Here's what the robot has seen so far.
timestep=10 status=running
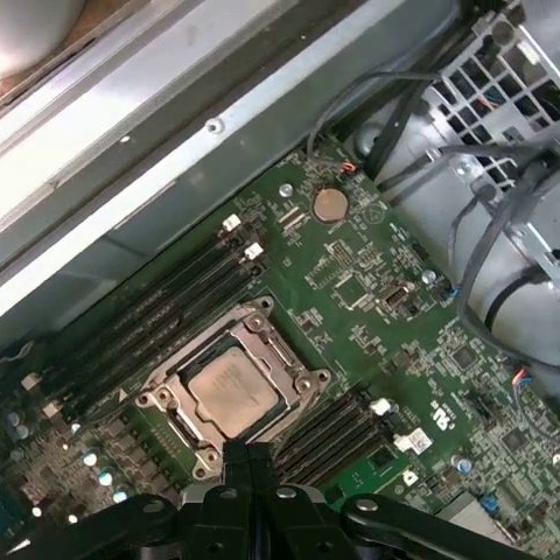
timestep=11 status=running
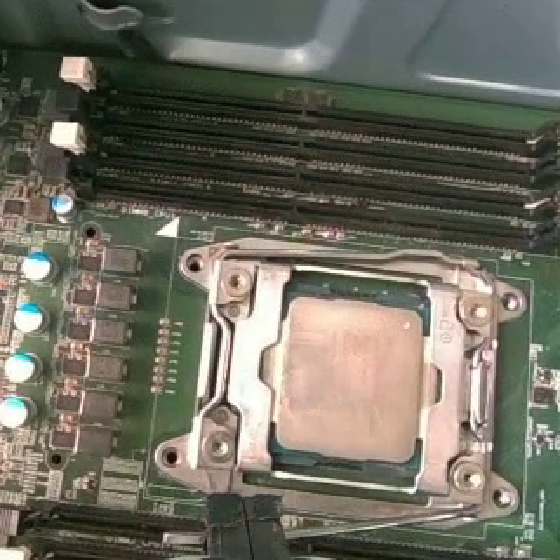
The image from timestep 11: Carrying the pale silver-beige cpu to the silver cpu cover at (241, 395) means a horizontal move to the left in the frame.
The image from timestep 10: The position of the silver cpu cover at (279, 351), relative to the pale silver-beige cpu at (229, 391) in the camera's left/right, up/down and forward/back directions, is 3 cm right, 2 cm up and 0 cm forward.
